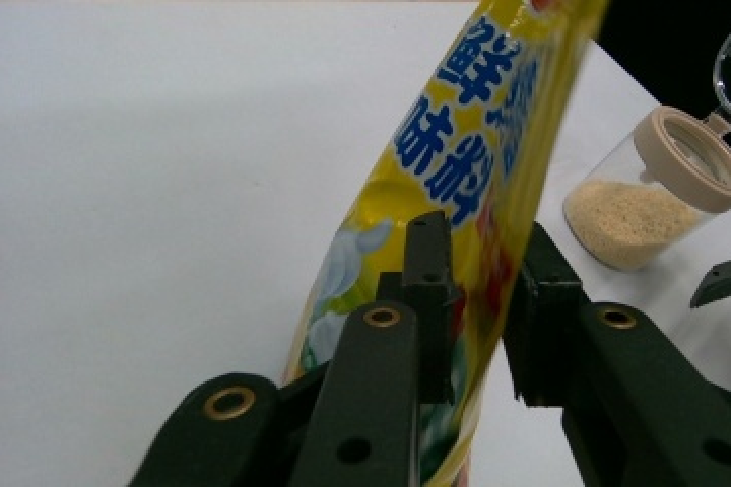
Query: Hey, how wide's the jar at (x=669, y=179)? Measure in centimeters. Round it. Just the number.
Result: 7
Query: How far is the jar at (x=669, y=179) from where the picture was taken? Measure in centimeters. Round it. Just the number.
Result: 27
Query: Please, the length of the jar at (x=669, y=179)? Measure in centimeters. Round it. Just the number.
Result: 12
